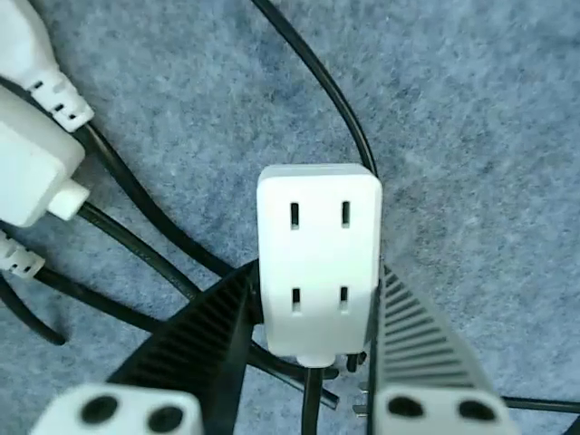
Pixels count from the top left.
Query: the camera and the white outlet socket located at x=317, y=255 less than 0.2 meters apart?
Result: yes
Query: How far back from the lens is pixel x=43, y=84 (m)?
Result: 0.108
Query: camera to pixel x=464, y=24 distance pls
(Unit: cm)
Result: 11.6
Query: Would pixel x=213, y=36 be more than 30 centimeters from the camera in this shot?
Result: no
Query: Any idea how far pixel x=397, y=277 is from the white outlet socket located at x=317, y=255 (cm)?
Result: 2.5
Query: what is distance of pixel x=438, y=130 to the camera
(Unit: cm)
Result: 13.1
